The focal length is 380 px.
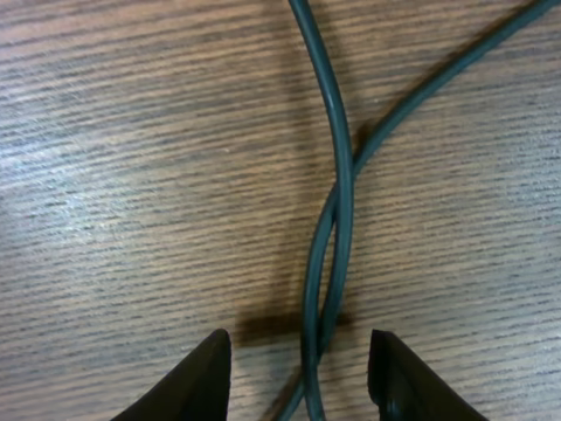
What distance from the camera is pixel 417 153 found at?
0.312ft

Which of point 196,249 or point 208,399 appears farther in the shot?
point 196,249

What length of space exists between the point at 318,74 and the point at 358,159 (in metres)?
0.023

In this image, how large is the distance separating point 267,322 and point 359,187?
1.71 inches

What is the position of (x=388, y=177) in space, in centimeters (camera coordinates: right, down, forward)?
(2.8, -0.9, 9.6)

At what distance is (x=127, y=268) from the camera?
0.101 meters

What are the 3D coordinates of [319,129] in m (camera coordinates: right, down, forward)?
(0.010, -0.020, 0.095)

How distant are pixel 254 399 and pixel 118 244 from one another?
0.183 feet

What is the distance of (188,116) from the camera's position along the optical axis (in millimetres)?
95

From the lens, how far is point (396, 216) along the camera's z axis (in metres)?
0.097

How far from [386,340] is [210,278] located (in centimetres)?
4.7

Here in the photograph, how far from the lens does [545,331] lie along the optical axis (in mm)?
101

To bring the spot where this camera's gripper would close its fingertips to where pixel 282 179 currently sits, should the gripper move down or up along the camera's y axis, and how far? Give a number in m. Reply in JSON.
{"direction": "up", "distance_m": 0.042}

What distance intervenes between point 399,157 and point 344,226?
0.075ft

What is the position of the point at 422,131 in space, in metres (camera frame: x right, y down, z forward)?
(0.036, -0.020, 0.094)

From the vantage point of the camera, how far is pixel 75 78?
0.095m

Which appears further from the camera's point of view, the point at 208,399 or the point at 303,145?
the point at 303,145

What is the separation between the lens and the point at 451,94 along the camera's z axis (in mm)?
93

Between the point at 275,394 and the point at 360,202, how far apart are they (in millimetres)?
58

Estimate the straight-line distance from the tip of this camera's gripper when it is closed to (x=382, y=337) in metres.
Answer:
0.020

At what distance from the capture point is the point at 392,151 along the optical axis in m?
0.095

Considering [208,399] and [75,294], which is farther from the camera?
[75,294]

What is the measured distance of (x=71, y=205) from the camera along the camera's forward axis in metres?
0.099

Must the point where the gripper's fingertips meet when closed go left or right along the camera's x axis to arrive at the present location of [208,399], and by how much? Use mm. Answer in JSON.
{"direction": "left", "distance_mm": 20}

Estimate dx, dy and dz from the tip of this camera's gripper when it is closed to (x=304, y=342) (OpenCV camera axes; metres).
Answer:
(0.000, 0.000, 0.006)
